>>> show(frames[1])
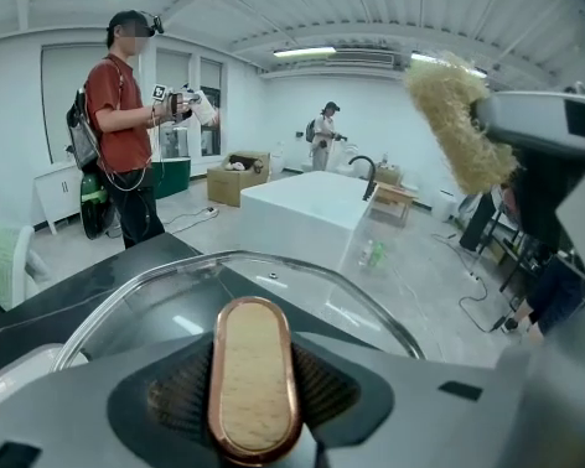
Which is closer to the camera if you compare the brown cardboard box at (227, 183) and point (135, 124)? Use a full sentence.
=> Comparing the brown cardboard box at (227, 183) with point (135, 124), the nearer to the camera is point (135, 124).
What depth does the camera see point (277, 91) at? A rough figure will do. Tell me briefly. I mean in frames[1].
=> The z-distance from the camera to point (277, 91) is 4.0 metres.
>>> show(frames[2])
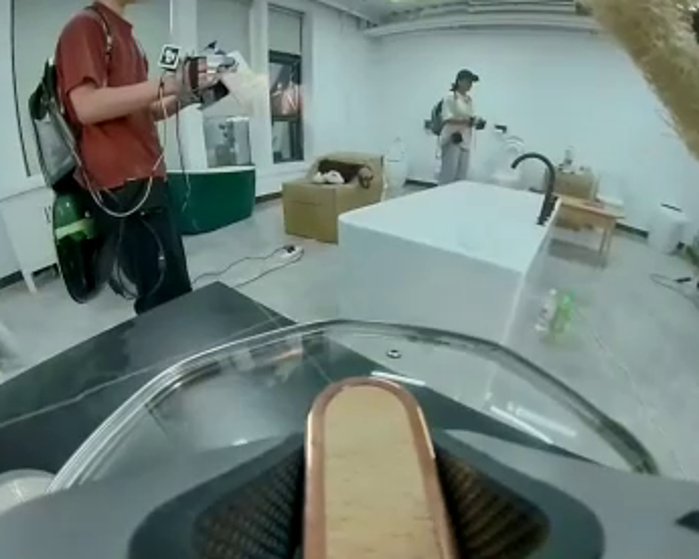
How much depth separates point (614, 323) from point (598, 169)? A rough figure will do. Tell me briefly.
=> Relative to point (614, 323), point (598, 169) is further back by 1.5 metres.
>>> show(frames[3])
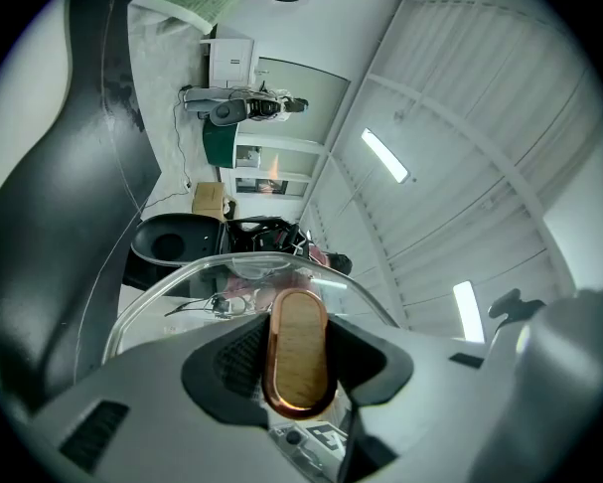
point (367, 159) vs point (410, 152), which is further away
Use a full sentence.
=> Of the two, point (367, 159) and point (410, 152), the farther is point (367, 159).
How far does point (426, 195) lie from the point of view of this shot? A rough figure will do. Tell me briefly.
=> Point (426, 195) is at a depth of 1.5 metres.
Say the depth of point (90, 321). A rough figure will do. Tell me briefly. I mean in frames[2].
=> The range from the camera to point (90, 321) is 1.5 metres.
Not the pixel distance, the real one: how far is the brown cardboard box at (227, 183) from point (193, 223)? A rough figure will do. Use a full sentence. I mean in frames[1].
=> The estimated distance from point (193, 223) to the brown cardboard box at (227, 183) is 0.7 metres.
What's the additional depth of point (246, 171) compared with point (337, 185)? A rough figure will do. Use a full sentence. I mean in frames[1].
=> The depth gap between point (337, 185) and the farther point (246, 171) is 0.5 metres.
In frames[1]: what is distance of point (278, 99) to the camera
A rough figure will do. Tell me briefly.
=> Point (278, 99) lies at roughly 4.1 metres from the camera.
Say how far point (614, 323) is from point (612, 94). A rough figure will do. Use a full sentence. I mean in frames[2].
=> A straight line from point (614, 323) to point (612, 94) would be 3.1 metres long.
